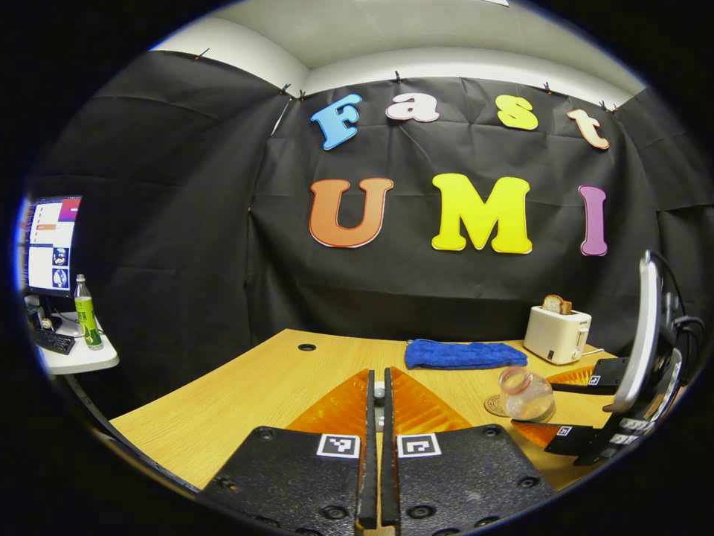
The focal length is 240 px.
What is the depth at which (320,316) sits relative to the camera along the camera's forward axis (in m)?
0.817

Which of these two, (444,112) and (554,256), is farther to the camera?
(444,112)

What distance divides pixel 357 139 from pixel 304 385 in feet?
3.166

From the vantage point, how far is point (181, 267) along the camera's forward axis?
2.075 feet

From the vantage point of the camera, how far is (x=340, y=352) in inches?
25.01

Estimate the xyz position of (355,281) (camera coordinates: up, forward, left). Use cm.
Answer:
(-4.8, 77.9, 0.7)

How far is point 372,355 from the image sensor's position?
62.4cm

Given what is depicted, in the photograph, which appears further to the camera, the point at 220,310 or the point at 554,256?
the point at 220,310

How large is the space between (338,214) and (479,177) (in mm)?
522

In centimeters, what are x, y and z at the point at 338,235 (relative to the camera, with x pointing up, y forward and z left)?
(12.7, 81.4, 6.7)

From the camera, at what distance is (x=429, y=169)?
74.4cm

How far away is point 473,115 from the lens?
694mm

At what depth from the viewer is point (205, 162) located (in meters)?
0.664

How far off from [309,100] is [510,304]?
1374 millimetres

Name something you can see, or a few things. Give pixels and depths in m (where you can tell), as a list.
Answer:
- cream toaster (558, 335): 0.439 m
- teapot lid (378, 388)
- round brown coaster (494, 406): 0.327 m
- monitor (50, 246)
- table (243, 394): 0.359 m
- green bottle (87, 324)

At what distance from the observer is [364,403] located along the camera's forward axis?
104 mm

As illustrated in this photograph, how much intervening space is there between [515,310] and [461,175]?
563 millimetres

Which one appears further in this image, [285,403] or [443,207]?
[443,207]
